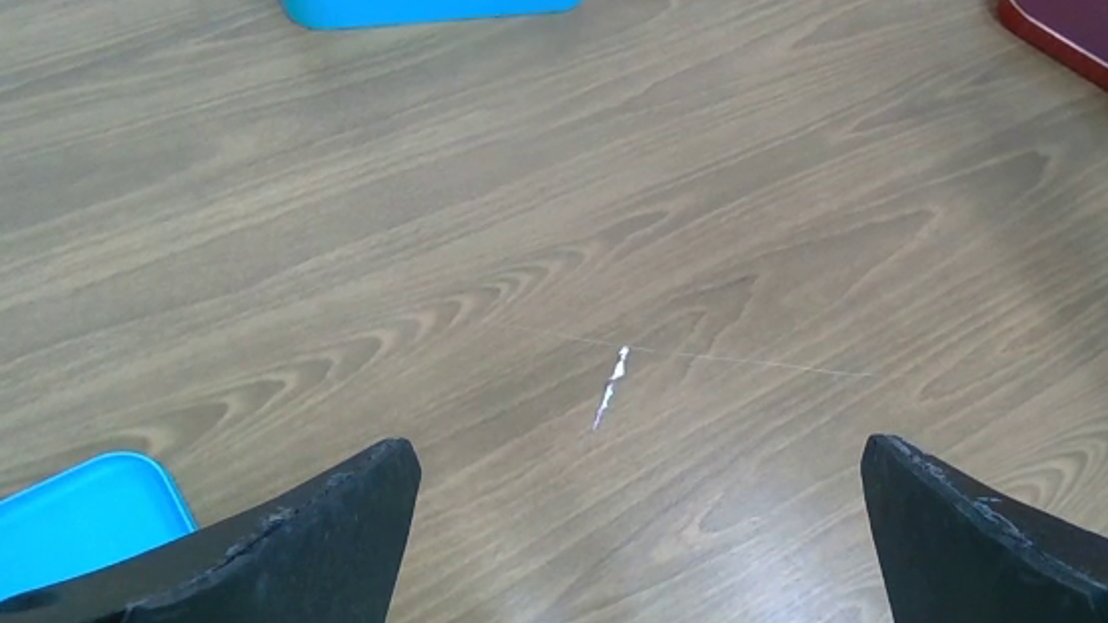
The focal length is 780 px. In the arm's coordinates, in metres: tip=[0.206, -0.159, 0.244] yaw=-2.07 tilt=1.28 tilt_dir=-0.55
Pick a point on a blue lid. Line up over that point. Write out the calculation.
Blue lid: pixel (108, 508)
Spot straight below the gripper: (553, 592)
Offset right in the picture ≈ -0.200 m
Offset up in the picture ≈ 0.032 m
Picture right, in the arm's axes = (cos(yaw), sin(yaw)) = (cos(-2.07), sin(-2.07)) = (-0.479, -0.878)
Picture up, in the arm's axes = (-sin(yaw), cos(yaw)) = (0.878, -0.479)
Move = offset right · picture right + offset up · picture up = -0.200 · (-0.479, -0.878) + 0.032 · (0.878, -0.479) = (0.124, 0.160) m
Goal = tip + move = (0.206, -0.159) + (0.124, 0.160) = (0.330, 0.001) m
Length of the move = √(0.124² + 0.160²) = 0.202 m
Lined up already (within 0.02 m)? 0.202 ≥ 0.02, so no
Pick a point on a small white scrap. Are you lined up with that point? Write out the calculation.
Small white scrap: pixel (619, 372)
Spot straight below the gripper: (553, 592)
Offset right in the picture ≈ 0.031 m
Offset up in the picture ≈ 0.114 m
Picture right, in the arm's axes = (cos(yaw), sin(yaw)) = (cos(-2.07), sin(-2.07)) = (-0.479, -0.878)
Picture up, in the arm's axes = (-sin(yaw), cos(yaw)) = (0.878, -0.479)
Move = offset right · picture right + offset up · picture up = 0.031 · (-0.479, -0.878) + 0.114 · (0.878, -0.479) = (0.085, -0.082) m
Goal = tip + move = (0.206, -0.159) + (0.085, -0.082) = (0.291, -0.241) m
Length of the move = √(0.085² + (-0.082)²) = 0.118 m
Lined up (within 0.02 m)? 0.118 ≥ 0.02, so no
